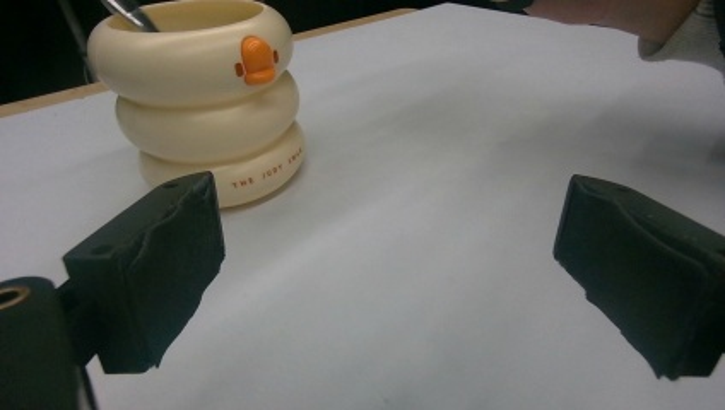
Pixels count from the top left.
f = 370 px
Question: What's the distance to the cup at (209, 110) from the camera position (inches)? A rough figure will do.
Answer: 7in.

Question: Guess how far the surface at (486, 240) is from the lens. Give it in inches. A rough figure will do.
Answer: 8in.

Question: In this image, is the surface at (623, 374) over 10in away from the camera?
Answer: No.

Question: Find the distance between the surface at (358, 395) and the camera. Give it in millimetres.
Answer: 138mm.

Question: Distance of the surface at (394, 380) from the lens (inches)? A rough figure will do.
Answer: 6in.

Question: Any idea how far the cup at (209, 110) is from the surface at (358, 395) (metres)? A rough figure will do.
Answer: 0.15m.

